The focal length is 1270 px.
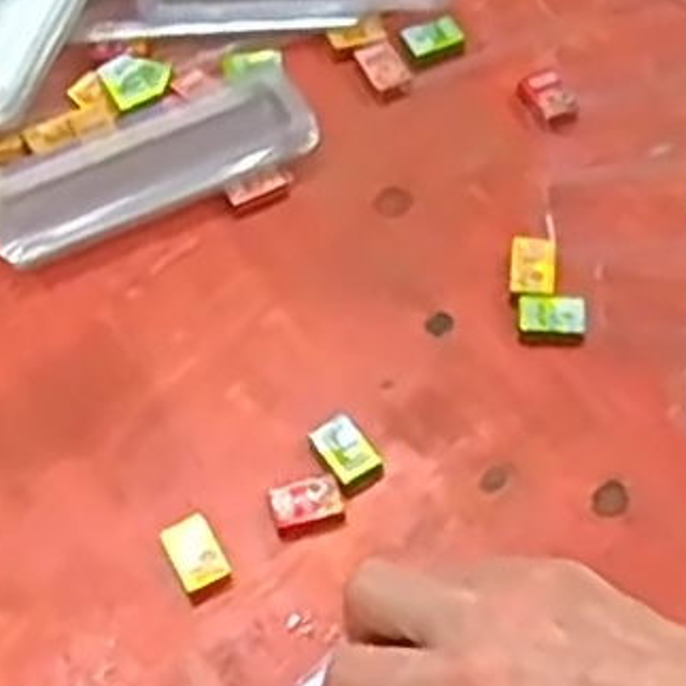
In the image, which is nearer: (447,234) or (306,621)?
(306,621)

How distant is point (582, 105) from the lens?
546mm

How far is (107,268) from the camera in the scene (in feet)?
1.69

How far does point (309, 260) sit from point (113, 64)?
0.416 ft

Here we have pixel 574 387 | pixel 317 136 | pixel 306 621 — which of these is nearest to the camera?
pixel 306 621

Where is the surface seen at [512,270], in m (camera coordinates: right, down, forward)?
(0.066, -0.028, 0.504)

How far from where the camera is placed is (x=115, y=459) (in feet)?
1.54

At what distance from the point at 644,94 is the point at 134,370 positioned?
0.804 feet

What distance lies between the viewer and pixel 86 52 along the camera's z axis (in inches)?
22.31

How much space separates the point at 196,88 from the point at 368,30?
8.0cm

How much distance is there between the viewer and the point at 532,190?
20.56 inches

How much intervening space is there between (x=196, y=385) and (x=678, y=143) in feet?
0.74

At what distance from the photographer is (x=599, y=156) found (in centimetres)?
53.3

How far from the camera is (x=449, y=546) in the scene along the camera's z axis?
17.72 inches

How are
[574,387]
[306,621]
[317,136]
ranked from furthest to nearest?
[317,136]
[574,387]
[306,621]

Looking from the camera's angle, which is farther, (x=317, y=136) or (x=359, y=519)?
(x=317, y=136)

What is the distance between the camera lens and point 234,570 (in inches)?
17.55

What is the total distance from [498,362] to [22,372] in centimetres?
18.4

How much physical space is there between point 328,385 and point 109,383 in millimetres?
84

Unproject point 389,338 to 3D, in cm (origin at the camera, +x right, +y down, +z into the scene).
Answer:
(1.8, -0.2, 49.7)

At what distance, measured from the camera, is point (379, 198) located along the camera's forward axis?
530 mm

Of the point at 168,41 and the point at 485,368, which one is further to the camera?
the point at 168,41

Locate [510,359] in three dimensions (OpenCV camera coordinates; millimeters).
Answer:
(64, 7, 486)
